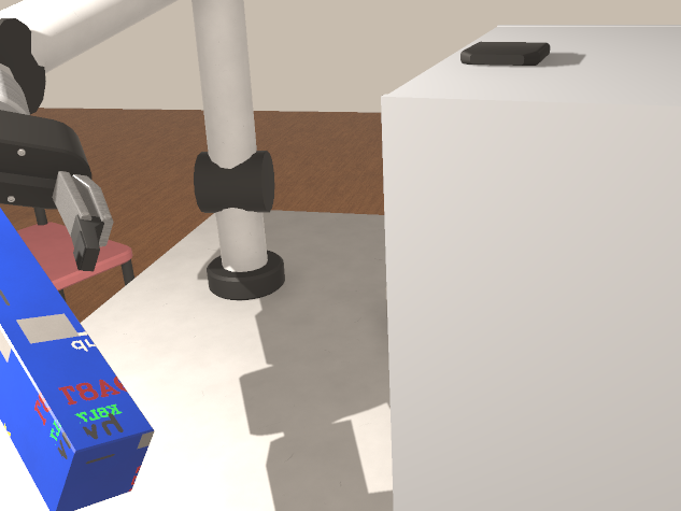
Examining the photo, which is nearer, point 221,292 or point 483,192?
point 483,192

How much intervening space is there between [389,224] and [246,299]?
0.718 metres

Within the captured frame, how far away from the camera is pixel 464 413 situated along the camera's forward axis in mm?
329

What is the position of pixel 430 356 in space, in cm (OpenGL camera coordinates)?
(4.1, -4.6, -32.4)

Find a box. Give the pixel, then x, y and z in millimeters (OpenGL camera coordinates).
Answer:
(31,355), at (-151, -49, -357)

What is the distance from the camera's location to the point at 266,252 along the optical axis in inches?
40.64

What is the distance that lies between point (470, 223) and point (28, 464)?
0.242m

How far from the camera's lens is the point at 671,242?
26.4 cm

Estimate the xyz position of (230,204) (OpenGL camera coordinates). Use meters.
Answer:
(-0.147, 0.068, -0.965)

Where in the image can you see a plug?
(506,53)

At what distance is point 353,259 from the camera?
1114mm

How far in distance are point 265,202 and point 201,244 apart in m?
0.278

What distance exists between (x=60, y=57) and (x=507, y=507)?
587 mm

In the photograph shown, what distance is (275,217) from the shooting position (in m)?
1.307

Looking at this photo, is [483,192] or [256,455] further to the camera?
[256,455]

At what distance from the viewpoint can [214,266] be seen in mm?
1032

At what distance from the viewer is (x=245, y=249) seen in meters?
0.996

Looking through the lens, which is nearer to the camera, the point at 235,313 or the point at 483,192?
the point at 483,192

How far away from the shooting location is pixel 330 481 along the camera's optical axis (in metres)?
0.655
